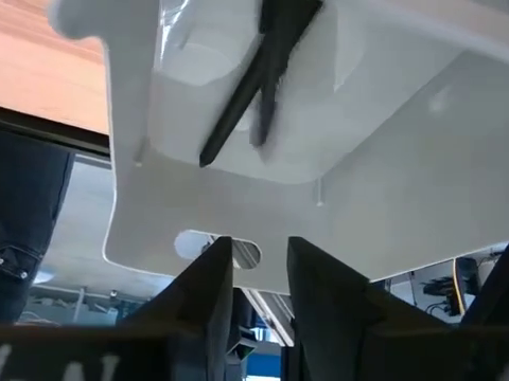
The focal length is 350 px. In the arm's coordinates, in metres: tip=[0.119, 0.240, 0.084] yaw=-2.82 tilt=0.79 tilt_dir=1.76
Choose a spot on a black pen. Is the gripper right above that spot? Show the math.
Black pen: pixel (252, 78)
Spot straight below the gripper: (284, 49)
Error right in the picture ≈ -0.012 m
Error up in the picture ≈ -0.018 m
Picture right, in the arm's axes = (cos(yaw), sin(yaw)) = (cos(-2.82), sin(-2.82)) = (-0.949, -0.316)
Picture up, in the arm's axes = (-sin(yaw), cos(yaw)) = (0.316, -0.949)
Move = error right × picture right + error up × picture up = -0.012 × (-0.949, -0.316) + (-0.018) × (0.316, -0.949) = (0.006, 0.021) m
Goal = tip + move = (0.119, 0.240) + (0.006, 0.021) = (0.125, 0.261) m
Distance to move = √(0.006² + 0.021²) = 0.022 m
Lined up (within 0.02 m)? 0.022 ≥ 0.02, so no
